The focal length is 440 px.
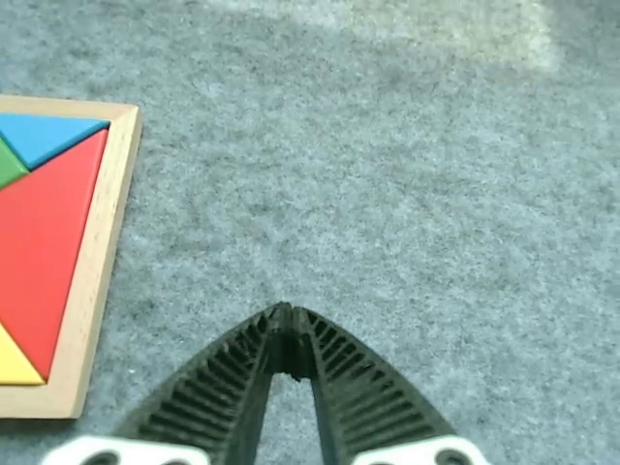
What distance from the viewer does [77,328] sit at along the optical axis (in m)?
0.15

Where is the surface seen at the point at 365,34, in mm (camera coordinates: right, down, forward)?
(23, -104, 230)

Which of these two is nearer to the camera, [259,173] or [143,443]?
[143,443]

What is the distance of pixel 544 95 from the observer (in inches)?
8.97

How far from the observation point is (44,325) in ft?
0.48

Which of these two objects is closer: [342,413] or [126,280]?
[342,413]

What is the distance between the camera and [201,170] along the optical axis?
0.19 m

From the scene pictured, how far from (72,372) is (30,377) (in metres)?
0.01

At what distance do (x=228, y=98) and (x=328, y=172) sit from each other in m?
0.06

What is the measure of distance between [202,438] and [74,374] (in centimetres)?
8.6

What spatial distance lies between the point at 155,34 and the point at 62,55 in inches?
1.69

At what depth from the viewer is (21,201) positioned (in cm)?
16.1

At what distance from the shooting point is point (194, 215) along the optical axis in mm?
178

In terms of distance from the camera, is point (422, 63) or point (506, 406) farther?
point (422, 63)

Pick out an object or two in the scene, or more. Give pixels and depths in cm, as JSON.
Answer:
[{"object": "wooden tray", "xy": [102, 262], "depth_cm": 15.7}, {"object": "light blue triangle", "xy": [44, 136], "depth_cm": 17.2}, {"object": "large red triangle", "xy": [44, 242], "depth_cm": 15.6}]

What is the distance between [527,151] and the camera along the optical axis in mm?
212

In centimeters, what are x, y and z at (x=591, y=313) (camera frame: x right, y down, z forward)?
(11.3, 3.4, 18.3)

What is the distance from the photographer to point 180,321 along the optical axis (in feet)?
0.53
